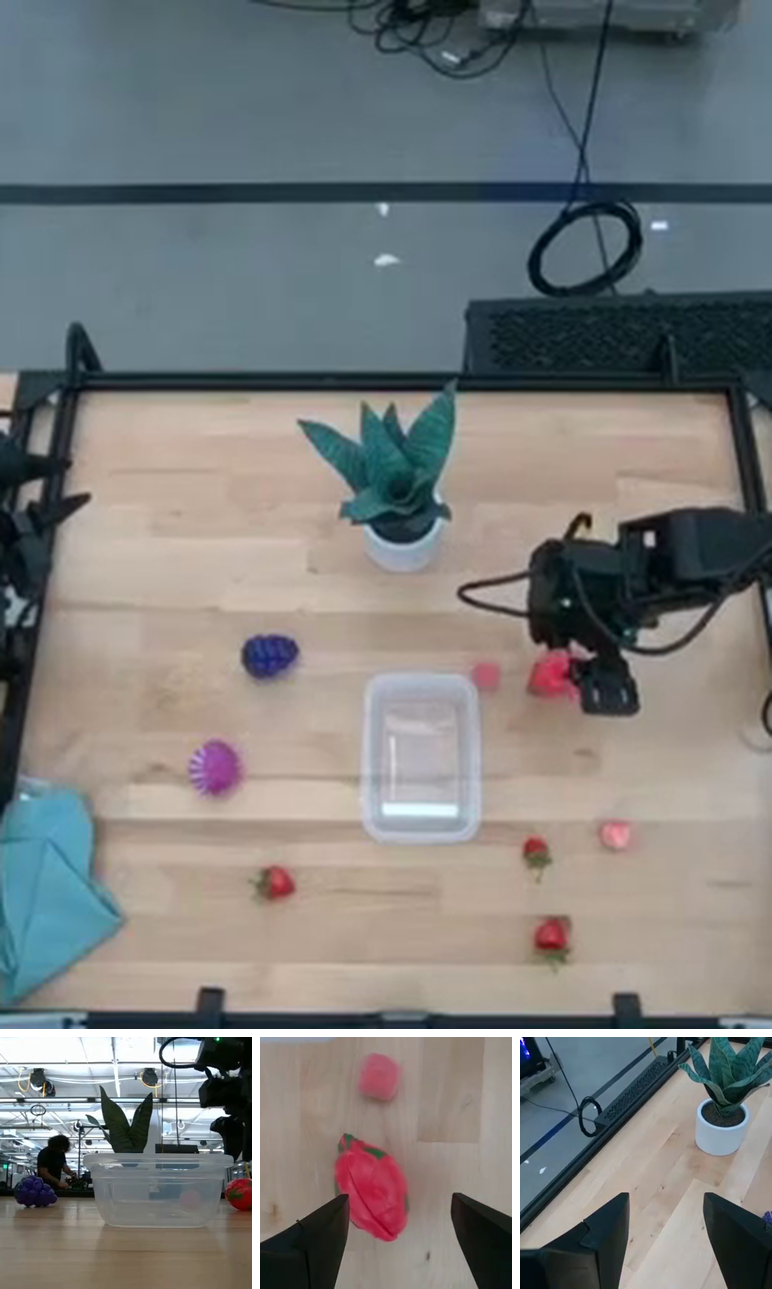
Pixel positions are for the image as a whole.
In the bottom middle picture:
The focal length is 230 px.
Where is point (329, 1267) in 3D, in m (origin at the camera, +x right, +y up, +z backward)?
(-0.019, -0.036, -0.076)

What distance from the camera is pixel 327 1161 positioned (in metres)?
0.180

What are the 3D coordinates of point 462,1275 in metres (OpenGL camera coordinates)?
(0.061, -0.091, -0.183)

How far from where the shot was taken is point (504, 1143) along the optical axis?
17.7 cm

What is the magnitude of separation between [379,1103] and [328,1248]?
5.05 inches

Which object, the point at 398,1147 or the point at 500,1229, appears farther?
the point at 398,1147

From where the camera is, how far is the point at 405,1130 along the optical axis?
17.8 centimetres

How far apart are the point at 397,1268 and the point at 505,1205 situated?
0.329ft

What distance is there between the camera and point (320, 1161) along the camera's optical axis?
18.0 cm

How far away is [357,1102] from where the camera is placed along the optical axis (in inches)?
6.97

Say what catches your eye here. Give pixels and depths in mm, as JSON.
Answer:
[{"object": "strawberry", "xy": [371, 1196], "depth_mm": 139}]

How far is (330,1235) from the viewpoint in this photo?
0.248 ft

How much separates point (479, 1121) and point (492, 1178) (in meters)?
0.046

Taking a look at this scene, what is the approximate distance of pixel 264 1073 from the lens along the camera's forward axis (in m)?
0.176

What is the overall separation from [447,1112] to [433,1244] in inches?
4.16

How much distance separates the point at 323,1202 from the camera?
0.596 feet

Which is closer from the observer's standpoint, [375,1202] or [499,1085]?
[375,1202]

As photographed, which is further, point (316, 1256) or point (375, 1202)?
point (375, 1202)
